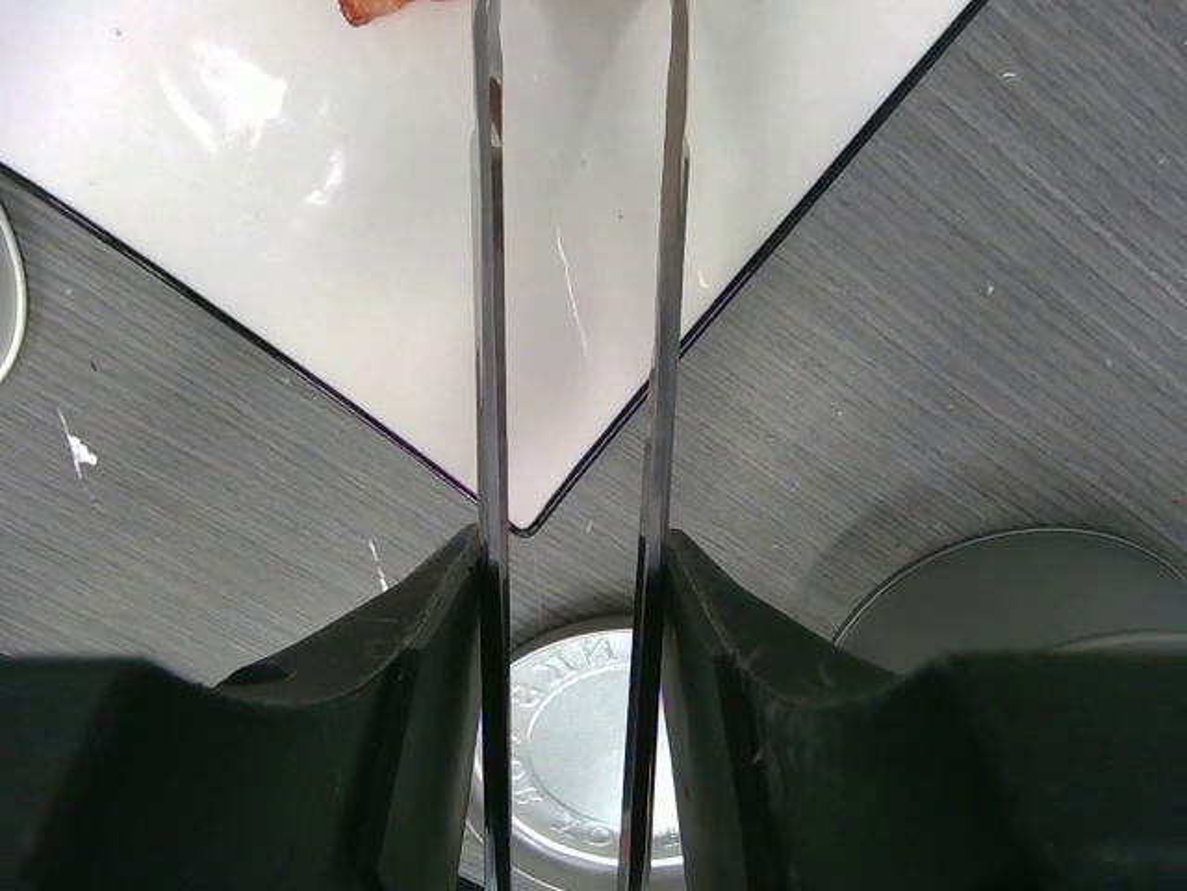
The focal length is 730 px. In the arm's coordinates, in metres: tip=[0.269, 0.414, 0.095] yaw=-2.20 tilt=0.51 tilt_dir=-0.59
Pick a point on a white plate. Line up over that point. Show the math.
White plate: pixel (266, 147)
Spot straight below the gripper: (580, 444)
Offset right in the image ~ -0.079 m
Offset up in the image ~ 0.078 m
Image right, in the arm's axes = (cos(yaw), sin(yaw)) = (cos(-2.20), sin(-2.20)) = (-0.589, -0.808)
Image up, in the arm's axes = (-sin(yaw), cos(yaw)) = (0.808, -0.589)
Move = offset right * image right + offset up * image up = -0.079 * (-0.589, -0.808) + 0.078 * (0.808, -0.589) = (0.110, 0.018) m
Target = tip + move = (0.269, 0.414) + (0.110, 0.018) = (0.379, 0.432) m
Distance to move = sqrt(0.110**2 + 0.018**2) = 0.111 m
Lined up before the move (within 0.02 m)? 0.111 >= 0.02, so no
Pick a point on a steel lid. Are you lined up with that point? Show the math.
Steel lid: pixel (570, 678)
Spot straight below the gripper: (580, 444)
Offset right in the image ~ -0.005 m
Offset up in the image ~ -0.099 m
Image right, in the arm's axes = (cos(yaw), sin(yaw)) = (cos(-2.20), sin(-2.20)) = (-0.589, -0.808)
Image up, in the arm's axes = (-sin(yaw), cos(yaw)) = (0.808, -0.589)
Move = offset right * image right + offset up * image up = -0.005 * (-0.589, -0.808) + (-0.099) * (0.808, -0.589) = (-0.077, 0.062) m
Target = tip + move = (0.269, 0.414) + (-0.077, 0.062) = (0.192, 0.476) m
Distance to move = sqrt((-0.077)**2 + 0.062**2) = 0.099 m
Lined up (within 0.02 m)? 0.099 >= 0.02, so no
